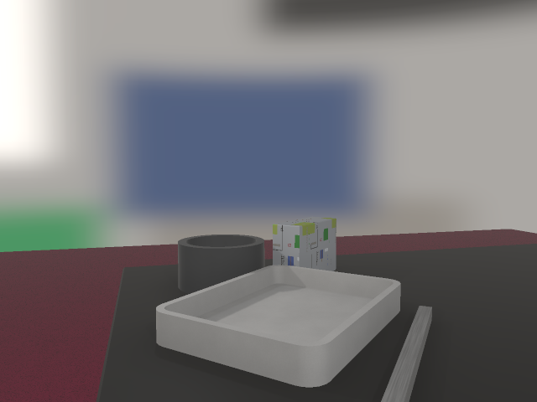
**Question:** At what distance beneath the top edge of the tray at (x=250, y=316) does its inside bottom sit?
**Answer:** 1.8 centimeters

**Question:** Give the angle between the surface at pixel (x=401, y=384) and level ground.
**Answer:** 0 deg

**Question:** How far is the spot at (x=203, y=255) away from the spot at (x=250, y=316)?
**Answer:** 9.7 centimeters

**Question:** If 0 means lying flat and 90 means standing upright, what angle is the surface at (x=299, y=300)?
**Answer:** 0 deg

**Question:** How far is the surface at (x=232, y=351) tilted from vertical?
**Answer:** 0 deg

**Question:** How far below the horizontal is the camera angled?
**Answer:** 4 deg

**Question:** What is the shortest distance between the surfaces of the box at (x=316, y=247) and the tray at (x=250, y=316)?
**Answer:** 1.0 centimeters

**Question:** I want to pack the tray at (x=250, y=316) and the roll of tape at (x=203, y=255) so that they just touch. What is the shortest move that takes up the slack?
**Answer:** 0.6 centimeters

